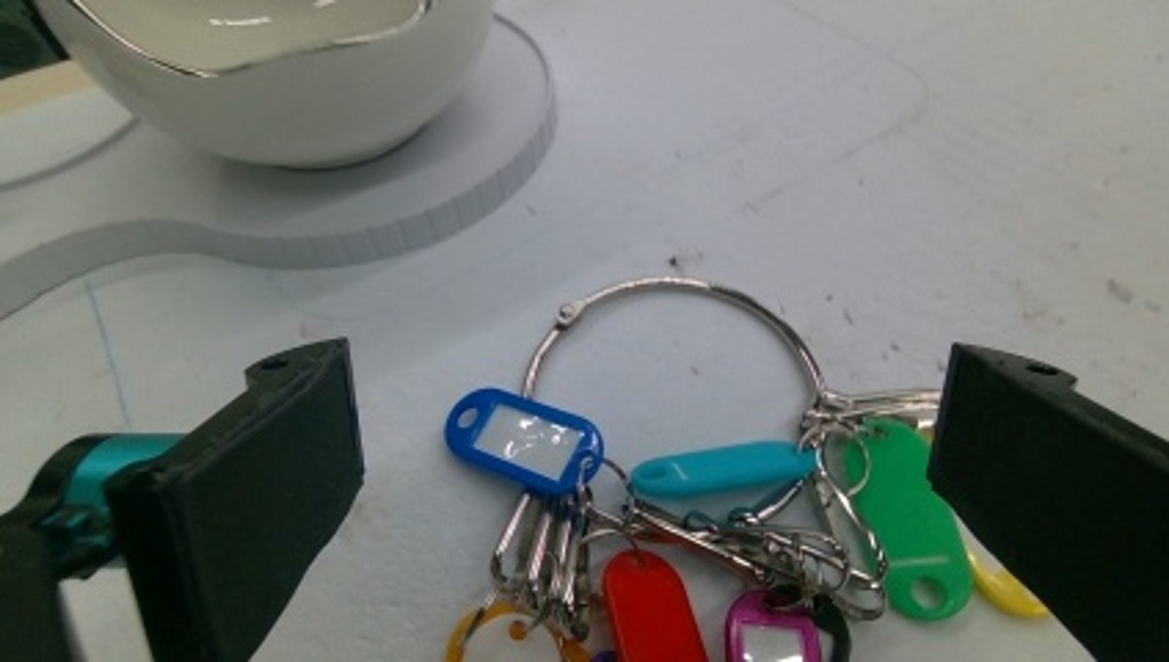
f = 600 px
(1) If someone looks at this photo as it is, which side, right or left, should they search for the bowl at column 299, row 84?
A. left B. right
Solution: A. left
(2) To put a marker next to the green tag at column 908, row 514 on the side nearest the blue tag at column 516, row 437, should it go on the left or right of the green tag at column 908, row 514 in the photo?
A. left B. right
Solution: A. left
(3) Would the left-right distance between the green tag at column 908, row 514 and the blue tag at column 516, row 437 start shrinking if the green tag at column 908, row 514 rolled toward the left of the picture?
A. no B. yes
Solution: B. yes
